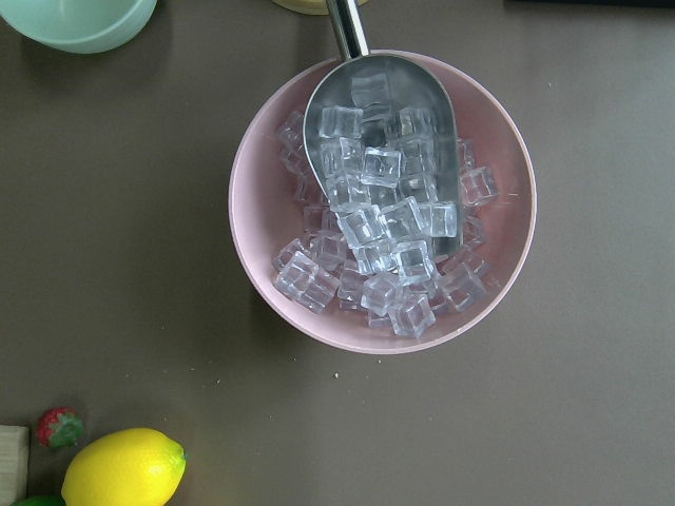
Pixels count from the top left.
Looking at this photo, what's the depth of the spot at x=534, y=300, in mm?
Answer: 406 mm.
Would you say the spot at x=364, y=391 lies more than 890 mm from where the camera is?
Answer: No.
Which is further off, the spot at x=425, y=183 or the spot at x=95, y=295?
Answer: The spot at x=95, y=295.
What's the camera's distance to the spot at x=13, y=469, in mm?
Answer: 393 mm.
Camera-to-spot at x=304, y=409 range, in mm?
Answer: 404 mm.
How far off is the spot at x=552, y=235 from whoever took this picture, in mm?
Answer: 409 mm.
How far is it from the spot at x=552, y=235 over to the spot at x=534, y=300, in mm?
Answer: 57 mm.
